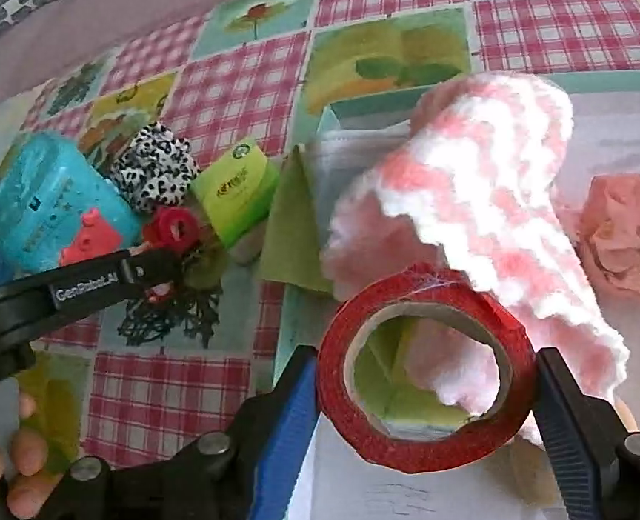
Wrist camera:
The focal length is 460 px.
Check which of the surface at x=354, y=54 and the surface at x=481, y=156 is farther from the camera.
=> Given the surface at x=354, y=54 and the surface at x=481, y=156, the farther one from the lens is the surface at x=354, y=54.
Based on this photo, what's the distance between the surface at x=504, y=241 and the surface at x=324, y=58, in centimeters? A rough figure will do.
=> The distance separating the surface at x=504, y=241 and the surface at x=324, y=58 is roughly 24 centimeters.
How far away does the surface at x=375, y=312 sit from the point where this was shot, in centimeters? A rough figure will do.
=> The surface at x=375, y=312 appears at a camera distance of 12 centimeters.
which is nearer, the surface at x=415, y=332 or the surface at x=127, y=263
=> When the surface at x=415, y=332 and the surface at x=127, y=263 are compared by distance to the camera, the closer is the surface at x=415, y=332.
